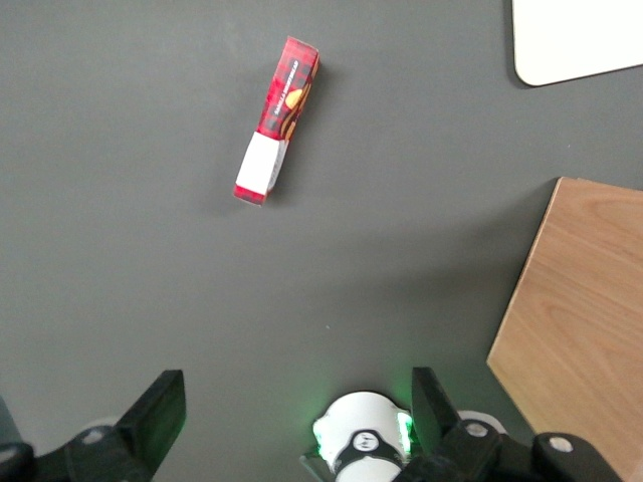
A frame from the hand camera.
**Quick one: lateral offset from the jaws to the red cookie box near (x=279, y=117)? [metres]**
0.042m to the left

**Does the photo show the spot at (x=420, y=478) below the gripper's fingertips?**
yes

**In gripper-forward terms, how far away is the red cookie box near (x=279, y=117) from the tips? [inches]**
14.2in

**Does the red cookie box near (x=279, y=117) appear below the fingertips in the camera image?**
no

